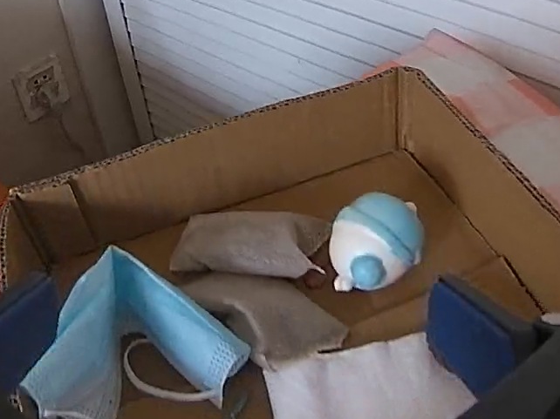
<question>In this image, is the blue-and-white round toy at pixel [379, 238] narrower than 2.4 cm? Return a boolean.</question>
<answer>False</answer>
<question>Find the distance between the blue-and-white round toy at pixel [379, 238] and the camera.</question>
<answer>30.9 cm.</answer>
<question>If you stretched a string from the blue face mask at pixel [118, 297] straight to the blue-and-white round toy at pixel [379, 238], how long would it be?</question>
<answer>13.0 cm.</answer>
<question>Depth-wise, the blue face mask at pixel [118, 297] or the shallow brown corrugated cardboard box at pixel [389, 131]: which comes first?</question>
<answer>The blue face mask.</answer>
